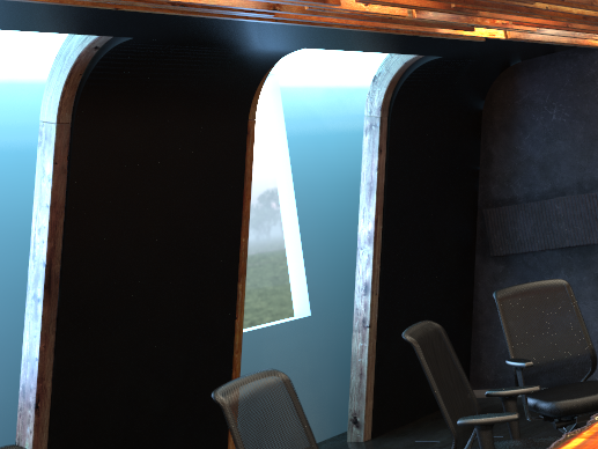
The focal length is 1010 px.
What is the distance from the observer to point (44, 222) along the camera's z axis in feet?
21.2

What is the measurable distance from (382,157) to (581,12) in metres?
2.65

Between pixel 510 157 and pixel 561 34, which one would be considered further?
pixel 510 157

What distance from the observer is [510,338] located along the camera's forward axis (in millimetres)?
6874

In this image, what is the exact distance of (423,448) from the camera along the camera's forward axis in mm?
8586

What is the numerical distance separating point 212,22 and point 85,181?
140 cm

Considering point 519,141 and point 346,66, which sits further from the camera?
point 346,66

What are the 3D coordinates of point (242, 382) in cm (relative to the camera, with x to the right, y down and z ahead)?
(-23, 63, 450)

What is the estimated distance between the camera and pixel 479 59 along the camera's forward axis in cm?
899

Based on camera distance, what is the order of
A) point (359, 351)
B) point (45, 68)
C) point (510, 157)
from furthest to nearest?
point (510, 157)
point (359, 351)
point (45, 68)

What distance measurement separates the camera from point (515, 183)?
9.84 metres

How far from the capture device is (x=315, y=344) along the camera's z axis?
9623 millimetres

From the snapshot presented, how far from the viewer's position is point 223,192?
7.46 metres

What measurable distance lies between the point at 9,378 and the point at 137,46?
8.32 feet

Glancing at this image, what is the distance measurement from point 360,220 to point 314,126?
1334 mm

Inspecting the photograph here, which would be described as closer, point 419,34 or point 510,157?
point 419,34

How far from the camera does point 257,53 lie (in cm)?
700

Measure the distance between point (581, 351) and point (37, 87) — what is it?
4.28 metres

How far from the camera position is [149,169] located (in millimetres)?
6911

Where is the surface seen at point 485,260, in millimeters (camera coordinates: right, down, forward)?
(1813, 345, 10154)

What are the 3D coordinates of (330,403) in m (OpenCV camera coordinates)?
(0.29, 1.55, 9.68)

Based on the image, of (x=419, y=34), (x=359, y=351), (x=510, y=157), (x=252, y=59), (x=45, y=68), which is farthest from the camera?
(x=510, y=157)

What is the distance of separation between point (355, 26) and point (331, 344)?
4.41m
